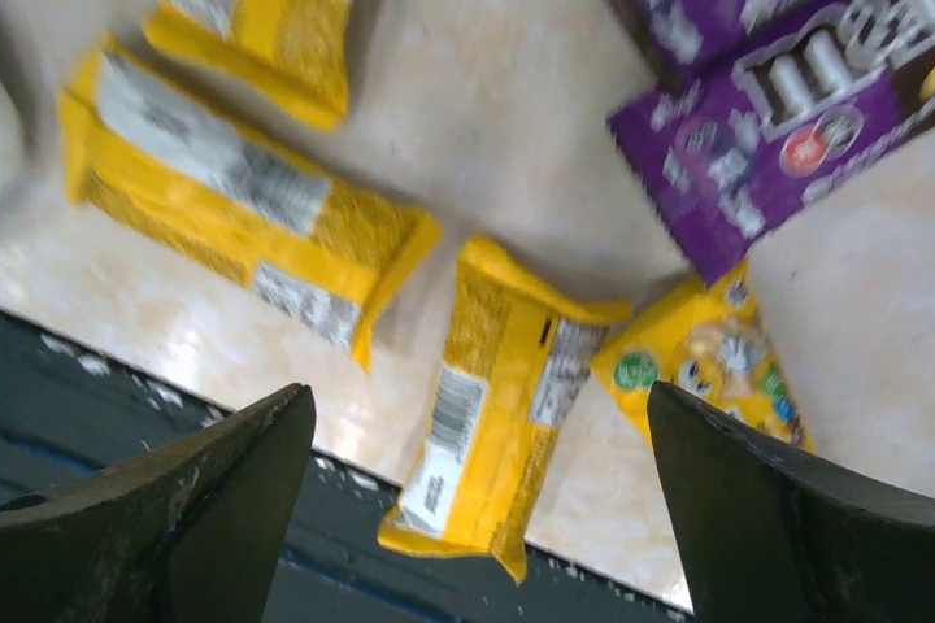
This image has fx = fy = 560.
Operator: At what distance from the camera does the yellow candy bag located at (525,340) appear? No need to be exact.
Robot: about 193mm
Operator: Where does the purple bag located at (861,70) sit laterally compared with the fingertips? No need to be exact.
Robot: right: 101mm
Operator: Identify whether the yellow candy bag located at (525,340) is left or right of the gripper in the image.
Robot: right
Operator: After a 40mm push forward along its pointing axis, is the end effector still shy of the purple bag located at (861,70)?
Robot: yes
